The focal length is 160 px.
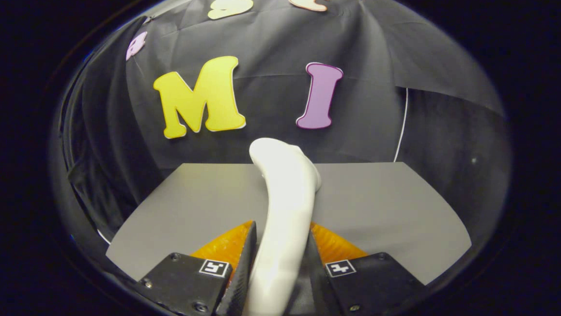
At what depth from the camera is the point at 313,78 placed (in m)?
0.48

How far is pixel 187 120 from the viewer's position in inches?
19.17

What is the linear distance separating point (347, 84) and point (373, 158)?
1.226 ft

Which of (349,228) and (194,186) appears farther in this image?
(194,186)

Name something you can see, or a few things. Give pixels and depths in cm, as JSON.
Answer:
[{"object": "desk", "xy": [384, 203], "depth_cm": 16.2}, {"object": "orange garment", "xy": [227, 246], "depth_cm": 9.4}]

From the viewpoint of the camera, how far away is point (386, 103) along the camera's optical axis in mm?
467

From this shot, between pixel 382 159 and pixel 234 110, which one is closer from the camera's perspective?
pixel 234 110

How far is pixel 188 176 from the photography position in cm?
26.4

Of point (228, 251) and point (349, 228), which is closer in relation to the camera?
point (228, 251)

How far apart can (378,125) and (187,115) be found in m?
0.73

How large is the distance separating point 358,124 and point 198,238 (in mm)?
638

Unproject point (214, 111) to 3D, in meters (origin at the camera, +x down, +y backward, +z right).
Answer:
(-0.188, -0.488, -0.229)

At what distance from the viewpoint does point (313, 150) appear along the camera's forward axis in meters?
0.63

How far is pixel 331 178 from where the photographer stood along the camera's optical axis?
23.5cm

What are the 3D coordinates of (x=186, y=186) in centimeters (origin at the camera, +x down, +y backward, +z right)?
(5.6, -22.8, -16.1)

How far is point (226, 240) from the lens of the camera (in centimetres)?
10.3

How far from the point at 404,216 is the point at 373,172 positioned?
12.2 centimetres

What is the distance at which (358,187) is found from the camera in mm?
206
